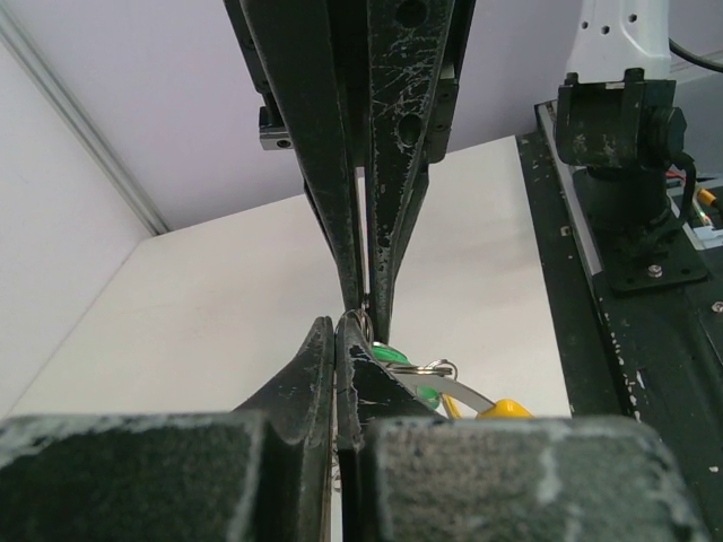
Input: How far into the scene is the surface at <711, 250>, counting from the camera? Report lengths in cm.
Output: approximately 41.1 centimetres
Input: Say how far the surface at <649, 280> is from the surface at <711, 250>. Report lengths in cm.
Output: approximately 6.0 centimetres
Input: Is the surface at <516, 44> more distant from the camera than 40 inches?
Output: no
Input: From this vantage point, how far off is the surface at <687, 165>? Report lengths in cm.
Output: approximately 40.1 centimetres
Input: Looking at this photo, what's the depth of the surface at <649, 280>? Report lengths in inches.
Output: approximately 15.9 inches
